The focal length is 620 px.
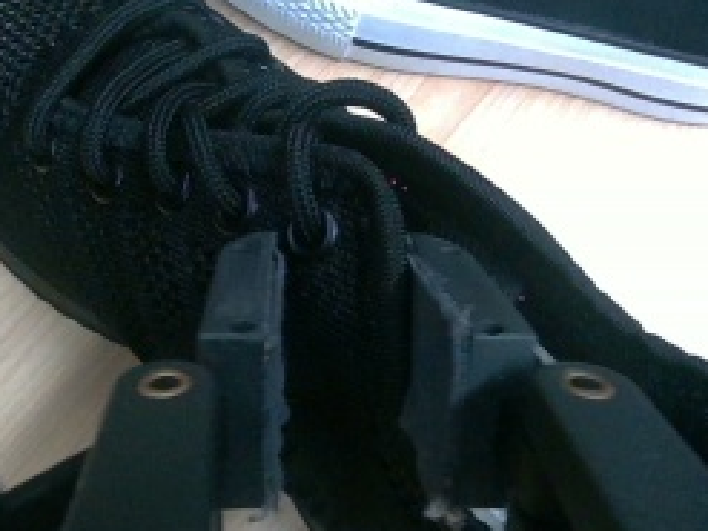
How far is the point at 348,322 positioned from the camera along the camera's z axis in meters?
0.116

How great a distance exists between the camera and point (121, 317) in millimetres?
143

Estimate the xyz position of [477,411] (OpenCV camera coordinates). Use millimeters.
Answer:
(15, 19, 82)

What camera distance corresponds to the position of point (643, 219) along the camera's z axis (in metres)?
0.236

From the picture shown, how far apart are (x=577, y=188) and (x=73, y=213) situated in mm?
175

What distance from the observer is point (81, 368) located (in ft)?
0.593

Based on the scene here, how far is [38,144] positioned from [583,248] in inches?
7.01

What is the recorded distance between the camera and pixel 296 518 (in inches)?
7.03

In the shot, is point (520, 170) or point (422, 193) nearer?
point (422, 193)

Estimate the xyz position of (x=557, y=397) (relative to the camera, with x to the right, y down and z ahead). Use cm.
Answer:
(2.2, 1.5, 7.2)

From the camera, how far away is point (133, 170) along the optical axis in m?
0.129

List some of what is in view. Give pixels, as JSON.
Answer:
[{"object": "black mesh lace-up shoe", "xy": [104, 107]}]

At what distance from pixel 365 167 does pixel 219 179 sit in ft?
0.096

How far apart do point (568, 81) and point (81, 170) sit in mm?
180

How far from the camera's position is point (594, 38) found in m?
0.219

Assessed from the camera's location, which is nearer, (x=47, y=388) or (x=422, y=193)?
(x=422, y=193)

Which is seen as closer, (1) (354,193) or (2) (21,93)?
(1) (354,193)

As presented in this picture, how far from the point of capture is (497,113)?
0.239 m
